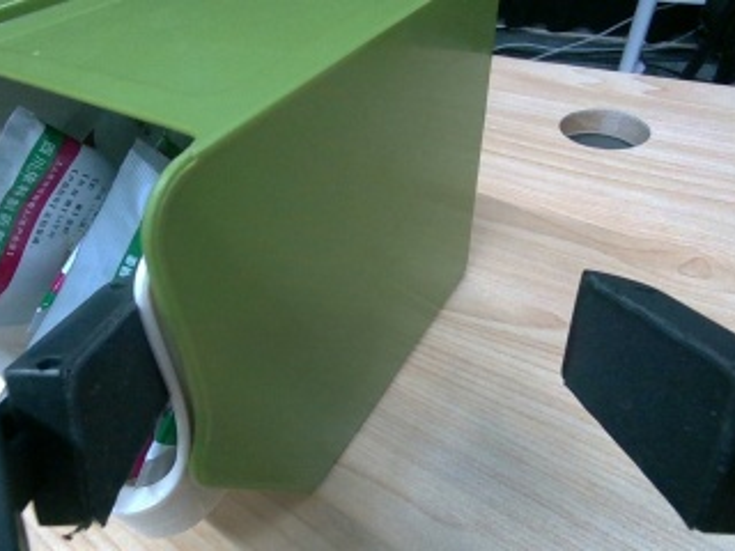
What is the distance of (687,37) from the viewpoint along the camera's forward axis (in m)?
1.75

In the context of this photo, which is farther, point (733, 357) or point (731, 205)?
point (731, 205)

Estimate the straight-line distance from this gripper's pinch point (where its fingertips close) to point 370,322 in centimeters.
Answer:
4.0

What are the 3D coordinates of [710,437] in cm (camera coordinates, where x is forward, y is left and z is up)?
(7.0, -4.5, -2.2)

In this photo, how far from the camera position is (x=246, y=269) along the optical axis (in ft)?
0.30

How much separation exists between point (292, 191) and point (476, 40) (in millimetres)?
90

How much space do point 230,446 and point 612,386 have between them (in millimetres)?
76

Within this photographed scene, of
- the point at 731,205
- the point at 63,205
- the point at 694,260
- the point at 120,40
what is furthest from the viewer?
the point at 731,205

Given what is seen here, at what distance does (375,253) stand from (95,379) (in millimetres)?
86

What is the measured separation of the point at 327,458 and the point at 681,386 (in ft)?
0.36

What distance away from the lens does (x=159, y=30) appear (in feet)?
0.40

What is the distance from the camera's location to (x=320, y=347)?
0.419ft

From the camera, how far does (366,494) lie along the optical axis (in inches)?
6.35

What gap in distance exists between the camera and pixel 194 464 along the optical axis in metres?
0.10

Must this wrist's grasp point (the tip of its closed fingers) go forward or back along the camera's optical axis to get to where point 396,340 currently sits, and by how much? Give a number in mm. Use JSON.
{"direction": "forward", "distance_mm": 64}

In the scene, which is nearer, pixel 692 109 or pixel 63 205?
pixel 63 205

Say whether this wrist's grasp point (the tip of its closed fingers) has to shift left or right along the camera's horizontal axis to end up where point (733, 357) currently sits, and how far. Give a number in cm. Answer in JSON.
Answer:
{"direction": "right", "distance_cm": 5.0}

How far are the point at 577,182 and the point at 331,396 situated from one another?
20.0cm

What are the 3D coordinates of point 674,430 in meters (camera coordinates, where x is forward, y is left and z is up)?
(0.077, -0.044, -0.023)

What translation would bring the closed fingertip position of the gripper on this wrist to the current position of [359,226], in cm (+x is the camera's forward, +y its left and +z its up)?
(1.1, 0.0, 2.1)

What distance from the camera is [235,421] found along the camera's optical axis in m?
0.10

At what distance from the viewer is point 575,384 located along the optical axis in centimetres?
10.1

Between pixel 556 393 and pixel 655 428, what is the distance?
0.358 feet

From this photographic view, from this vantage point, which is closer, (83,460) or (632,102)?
(83,460)

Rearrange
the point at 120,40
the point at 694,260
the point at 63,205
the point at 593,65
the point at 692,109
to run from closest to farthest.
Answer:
the point at 120,40, the point at 63,205, the point at 694,260, the point at 692,109, the point at 593,65

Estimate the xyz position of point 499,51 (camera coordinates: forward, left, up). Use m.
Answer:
(1.939, -0.495, 0.848)

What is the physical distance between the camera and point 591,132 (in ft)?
1.11
